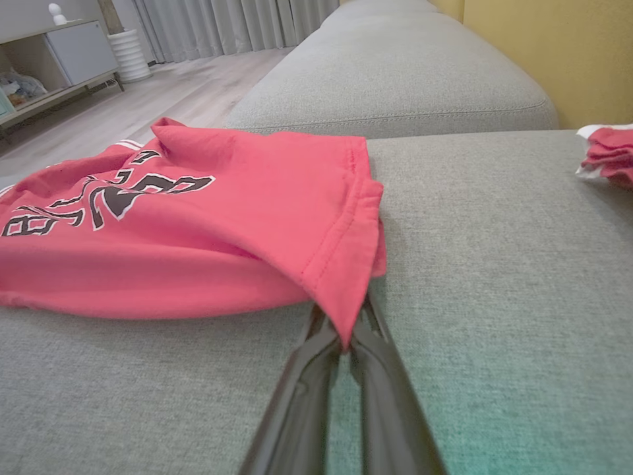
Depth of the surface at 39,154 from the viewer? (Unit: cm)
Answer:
173.8 cm
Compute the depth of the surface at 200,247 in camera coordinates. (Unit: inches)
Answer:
6.5 in
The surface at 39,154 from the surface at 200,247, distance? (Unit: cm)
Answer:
210.6 cm
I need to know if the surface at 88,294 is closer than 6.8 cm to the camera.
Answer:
nope
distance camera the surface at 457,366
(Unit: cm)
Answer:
11.7 cm
